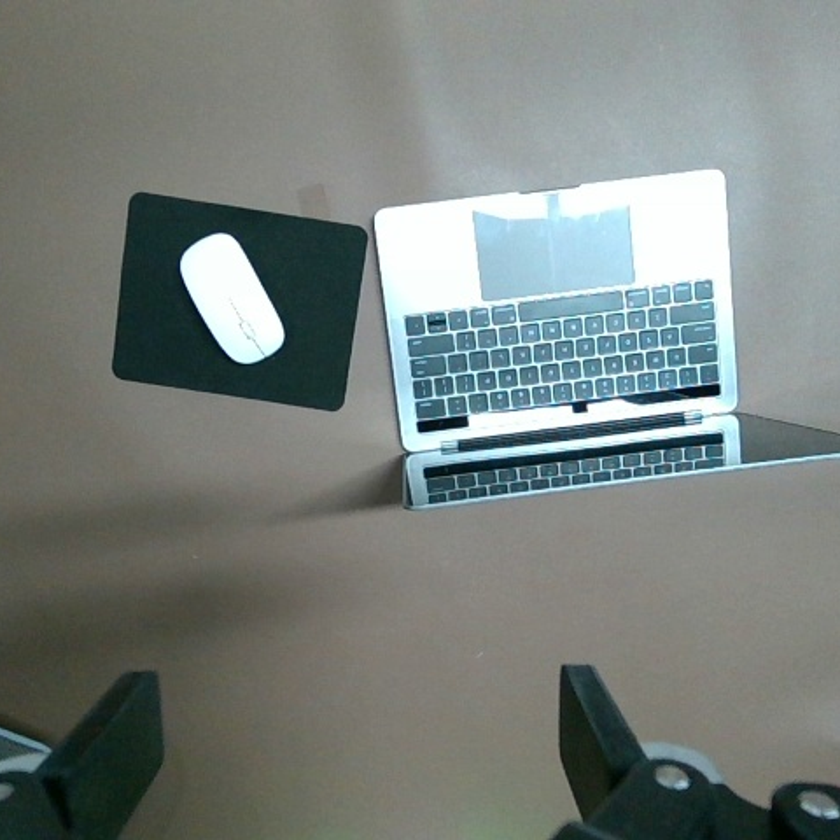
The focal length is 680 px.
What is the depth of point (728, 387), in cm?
60.1
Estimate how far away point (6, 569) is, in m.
0.622
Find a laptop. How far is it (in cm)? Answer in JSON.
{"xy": [562, 324], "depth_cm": 59.1}
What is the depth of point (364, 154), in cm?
57.8
